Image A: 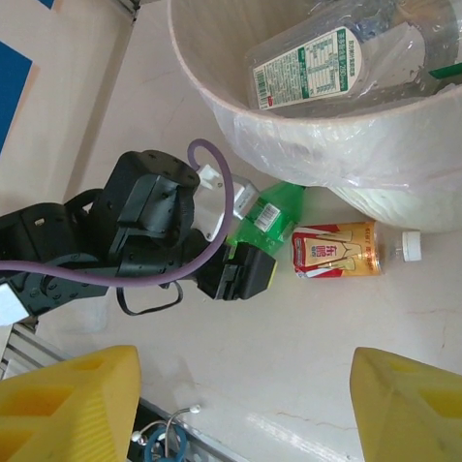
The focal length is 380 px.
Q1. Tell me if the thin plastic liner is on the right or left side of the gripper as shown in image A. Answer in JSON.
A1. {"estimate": "right"}

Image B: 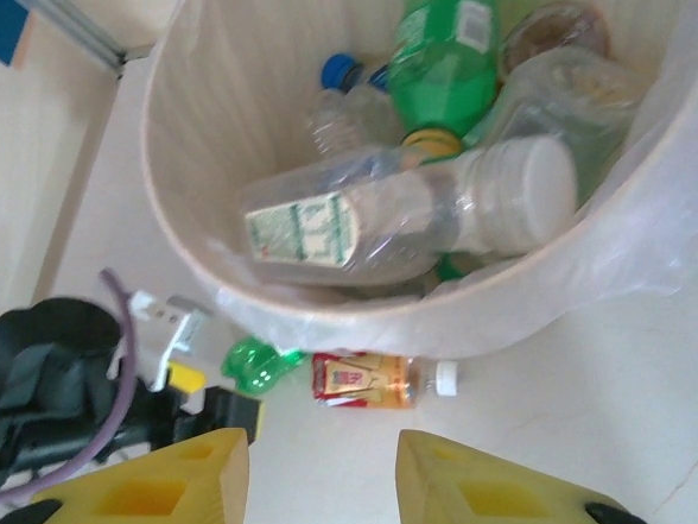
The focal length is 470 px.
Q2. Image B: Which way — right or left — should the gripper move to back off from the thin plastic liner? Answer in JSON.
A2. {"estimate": "right"}

